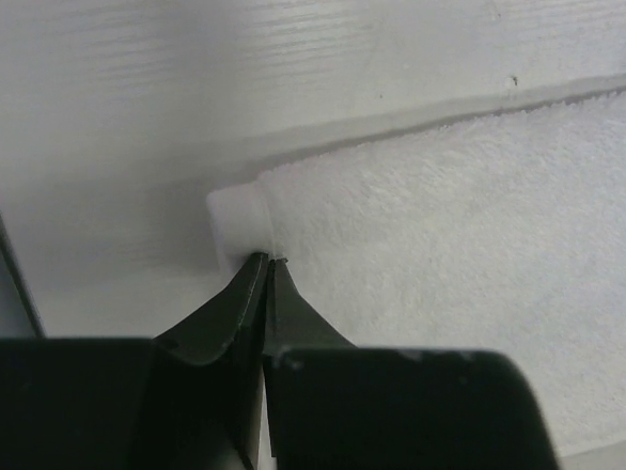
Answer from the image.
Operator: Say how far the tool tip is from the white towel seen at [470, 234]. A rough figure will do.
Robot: 9 cm
